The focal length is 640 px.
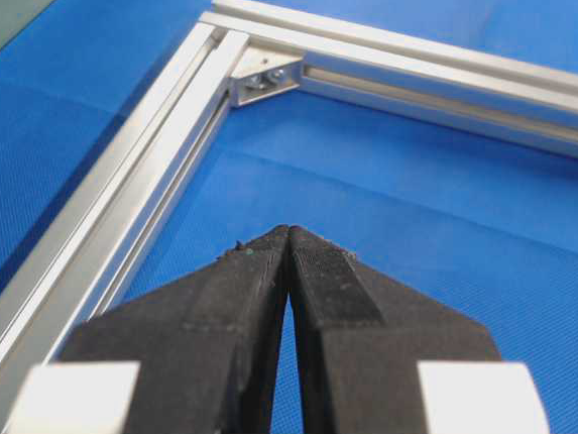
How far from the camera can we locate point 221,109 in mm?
327

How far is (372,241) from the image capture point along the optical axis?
0.921 ft

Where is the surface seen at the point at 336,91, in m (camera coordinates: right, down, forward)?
(0.025, -0.066, 0.338)

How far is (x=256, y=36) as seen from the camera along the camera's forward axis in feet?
1.114

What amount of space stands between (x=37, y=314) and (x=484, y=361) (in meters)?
0.199

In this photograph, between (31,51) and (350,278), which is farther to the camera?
(31,51)

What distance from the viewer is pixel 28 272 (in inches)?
9.35

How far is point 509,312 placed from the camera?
0.261 metres

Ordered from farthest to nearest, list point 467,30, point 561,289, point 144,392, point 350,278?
point 467,30 > point 561,289 > point 350,278 > point 144,392

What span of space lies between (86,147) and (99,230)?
0.242 feet

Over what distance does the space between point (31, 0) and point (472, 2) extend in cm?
27.9

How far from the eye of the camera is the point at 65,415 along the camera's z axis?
0.062 m

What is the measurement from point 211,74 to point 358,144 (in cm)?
8.1

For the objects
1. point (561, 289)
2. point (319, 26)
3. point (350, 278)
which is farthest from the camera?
point (319, 26)

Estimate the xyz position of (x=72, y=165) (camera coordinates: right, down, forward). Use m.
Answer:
(-0.104, -0.025, 0.305)

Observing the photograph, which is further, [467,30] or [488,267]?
[467,30]

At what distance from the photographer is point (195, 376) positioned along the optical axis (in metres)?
0.067

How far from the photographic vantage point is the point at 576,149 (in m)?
0.316

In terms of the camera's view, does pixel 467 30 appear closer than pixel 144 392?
No

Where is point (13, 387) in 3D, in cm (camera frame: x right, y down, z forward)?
(-9.2, 5.7, 21.2)

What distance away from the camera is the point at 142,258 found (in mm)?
268

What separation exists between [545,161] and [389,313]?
26.7cm

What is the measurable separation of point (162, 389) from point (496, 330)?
0.702ft
